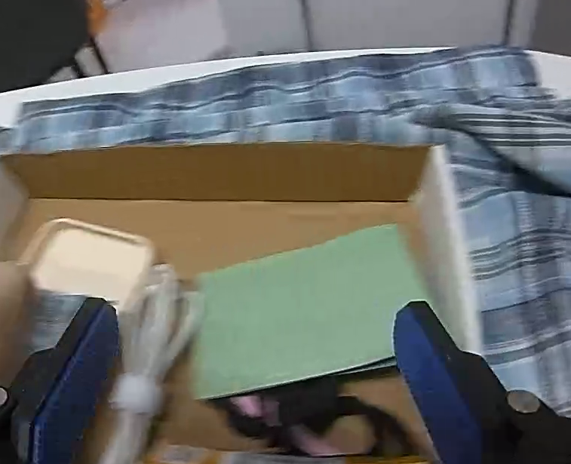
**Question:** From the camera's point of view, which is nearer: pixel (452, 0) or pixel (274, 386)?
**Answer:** pixel (274, 386)

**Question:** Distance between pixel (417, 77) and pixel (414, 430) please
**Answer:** approximately 219 millimeters

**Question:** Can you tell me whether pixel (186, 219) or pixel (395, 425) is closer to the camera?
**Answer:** pixel (395, 425)

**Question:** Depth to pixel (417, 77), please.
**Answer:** approximately 287 millimeters

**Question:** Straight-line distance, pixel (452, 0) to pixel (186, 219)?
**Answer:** approximately 1205 millimeters

